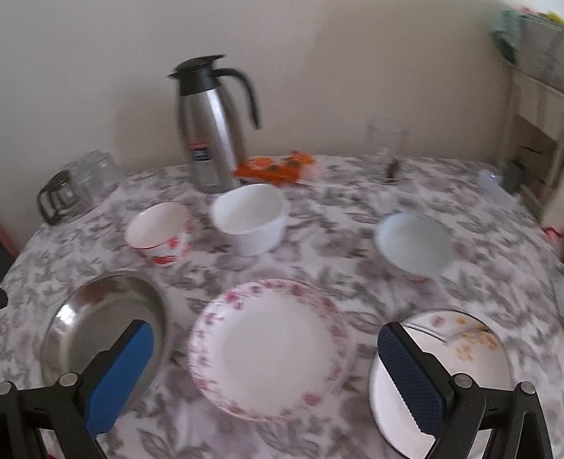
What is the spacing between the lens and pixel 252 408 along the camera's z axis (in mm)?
234

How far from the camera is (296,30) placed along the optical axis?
0.47 metres

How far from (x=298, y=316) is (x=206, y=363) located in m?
0.12

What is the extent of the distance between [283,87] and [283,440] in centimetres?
63.6

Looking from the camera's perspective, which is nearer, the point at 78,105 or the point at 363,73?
the point at 363,73

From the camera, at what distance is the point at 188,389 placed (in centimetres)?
25.7

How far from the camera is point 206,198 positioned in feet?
1.76

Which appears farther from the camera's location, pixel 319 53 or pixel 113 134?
pixel 113 134

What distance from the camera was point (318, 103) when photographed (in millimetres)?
577

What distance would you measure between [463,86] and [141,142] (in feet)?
2.83

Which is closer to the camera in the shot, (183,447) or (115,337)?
(183,447)

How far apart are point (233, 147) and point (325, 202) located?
0.679 ft

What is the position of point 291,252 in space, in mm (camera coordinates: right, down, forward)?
(15, 34, 404)

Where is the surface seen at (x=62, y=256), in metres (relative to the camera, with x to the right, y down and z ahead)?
(-0.480, 0.054, 0.449)

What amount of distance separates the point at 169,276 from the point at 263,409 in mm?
249

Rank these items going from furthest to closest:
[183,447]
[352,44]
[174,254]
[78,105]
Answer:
[78,105], [352,44], [174,254], [183,447]

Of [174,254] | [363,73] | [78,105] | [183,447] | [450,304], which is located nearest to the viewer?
[183,447]

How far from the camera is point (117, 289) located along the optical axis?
358 mm

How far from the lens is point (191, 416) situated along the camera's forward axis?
0.23 m

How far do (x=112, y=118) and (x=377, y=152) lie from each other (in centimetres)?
68.0

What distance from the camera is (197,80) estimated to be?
0.41 m

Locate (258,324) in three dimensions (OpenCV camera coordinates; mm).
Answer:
(-28, 116, 316)

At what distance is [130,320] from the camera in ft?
1.08
